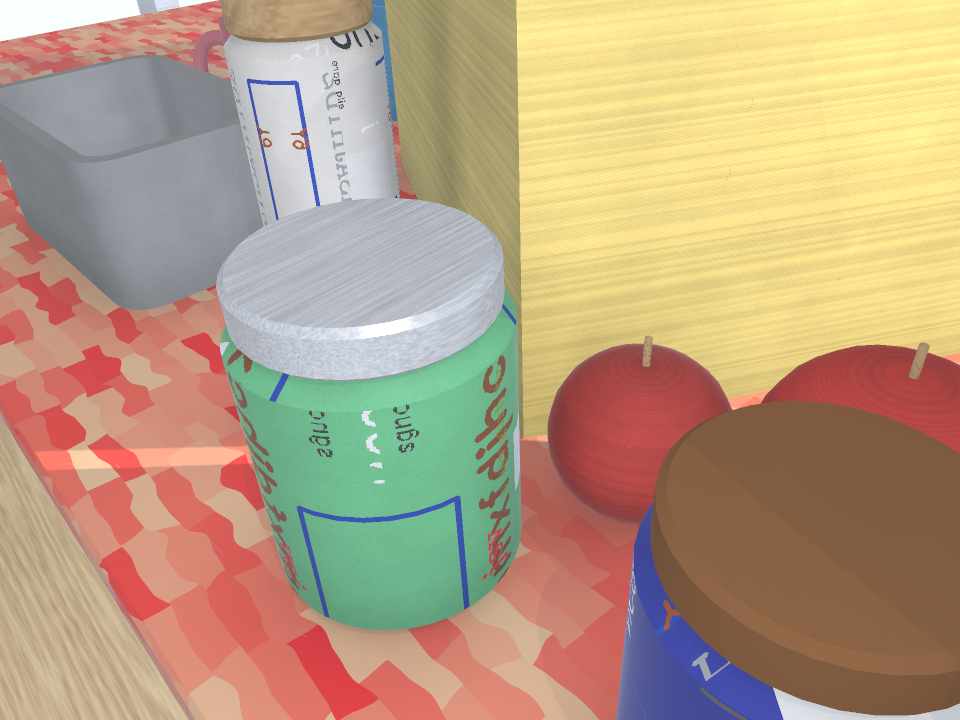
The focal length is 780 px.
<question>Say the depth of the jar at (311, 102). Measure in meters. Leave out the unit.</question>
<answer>0.305</answer>
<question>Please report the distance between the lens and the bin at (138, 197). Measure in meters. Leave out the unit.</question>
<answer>0.369</answer>
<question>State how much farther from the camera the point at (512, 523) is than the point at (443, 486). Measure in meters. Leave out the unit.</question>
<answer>0.036</answer>
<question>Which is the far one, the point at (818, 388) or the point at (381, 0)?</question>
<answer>point at (381, 0)</answer>
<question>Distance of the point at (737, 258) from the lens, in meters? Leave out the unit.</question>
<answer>0.280</answer>
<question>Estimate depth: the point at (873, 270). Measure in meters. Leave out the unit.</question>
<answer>0.299</answer>
